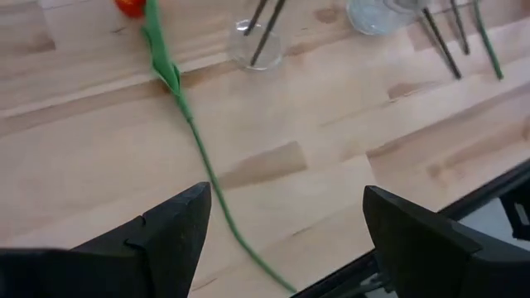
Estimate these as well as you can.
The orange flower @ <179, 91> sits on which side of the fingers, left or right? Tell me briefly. To grasp the orange flower @ <179, 91>, the jaws have to slide left.
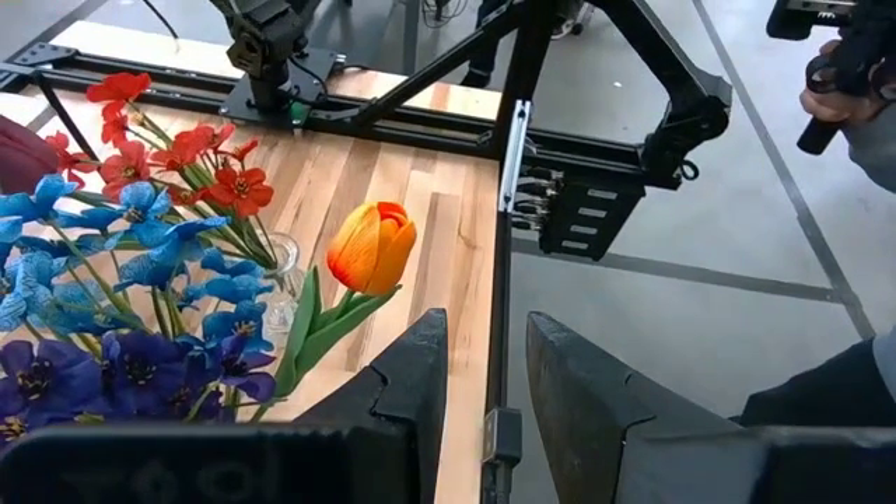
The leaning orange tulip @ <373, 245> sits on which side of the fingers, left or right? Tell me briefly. To grasp the leaning orange tulip @ <373, 245>, the jaws have to slide left.
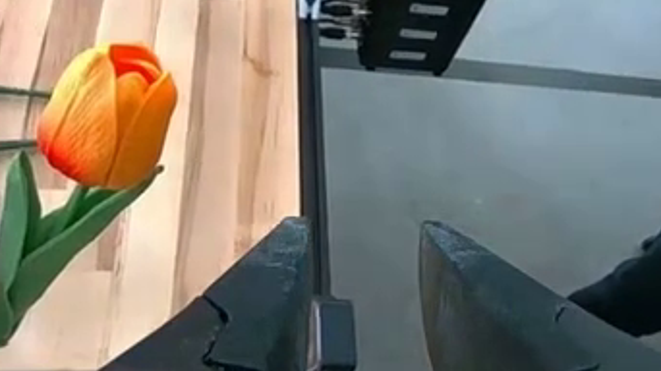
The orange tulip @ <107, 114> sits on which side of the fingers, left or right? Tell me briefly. To grasp the orange tulip @ <107, 114>, the jaws have to slide left.
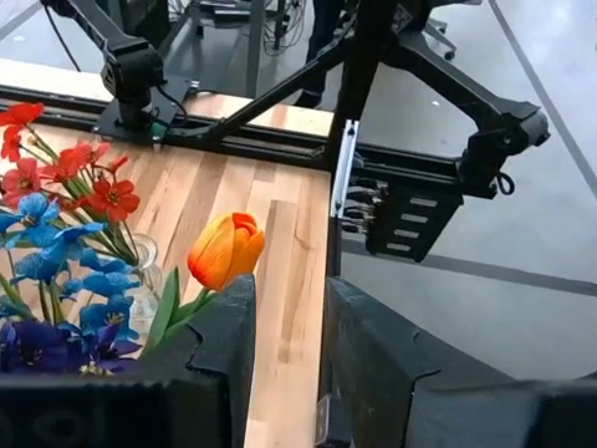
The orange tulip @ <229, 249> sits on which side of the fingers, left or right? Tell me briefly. To grasp the orange tulip @ <229, 249>, the jaws have to slide left.
